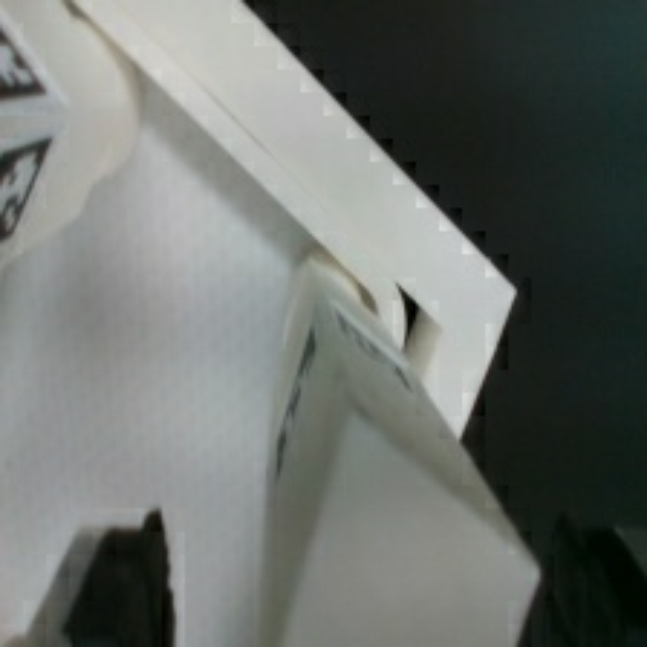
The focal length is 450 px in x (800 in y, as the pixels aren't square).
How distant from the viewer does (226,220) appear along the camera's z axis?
0.614 ft

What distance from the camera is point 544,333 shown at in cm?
20.2

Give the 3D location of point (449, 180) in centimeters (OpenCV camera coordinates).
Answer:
(5.0, -3.2, 19.0)

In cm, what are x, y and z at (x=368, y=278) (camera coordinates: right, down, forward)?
(1.5, -0.8, 16.5)

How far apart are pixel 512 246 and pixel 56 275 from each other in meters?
0.191

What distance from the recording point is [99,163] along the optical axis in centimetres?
15.8

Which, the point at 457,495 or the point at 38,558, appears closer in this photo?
the point at 457,495

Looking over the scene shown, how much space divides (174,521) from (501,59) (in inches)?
7.03

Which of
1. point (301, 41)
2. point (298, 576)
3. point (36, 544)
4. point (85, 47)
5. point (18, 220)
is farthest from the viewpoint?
point (36, 544)

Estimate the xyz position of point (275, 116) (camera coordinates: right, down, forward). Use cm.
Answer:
(-1.8, -3.9, 15.7)

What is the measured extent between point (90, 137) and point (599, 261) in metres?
0.199

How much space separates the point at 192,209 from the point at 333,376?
0.131 m

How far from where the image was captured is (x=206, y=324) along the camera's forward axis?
7.63 inches

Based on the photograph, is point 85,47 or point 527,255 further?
point 527,255

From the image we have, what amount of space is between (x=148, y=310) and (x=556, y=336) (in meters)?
0.176

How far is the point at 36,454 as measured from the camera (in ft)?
0.658

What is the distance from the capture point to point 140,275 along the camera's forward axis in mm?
190

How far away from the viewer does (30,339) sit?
0.633ft

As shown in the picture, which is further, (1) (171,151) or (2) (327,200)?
(1) (171,151)

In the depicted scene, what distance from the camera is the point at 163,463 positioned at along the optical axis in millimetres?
203

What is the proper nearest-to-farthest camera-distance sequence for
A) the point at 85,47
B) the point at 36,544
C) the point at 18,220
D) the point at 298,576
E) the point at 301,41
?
the point at 298,576, the point at 18,220, the point at 85,47, the point at 301,41, the point at 36,544

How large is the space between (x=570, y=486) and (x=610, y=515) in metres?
0.023

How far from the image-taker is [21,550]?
20.7cm
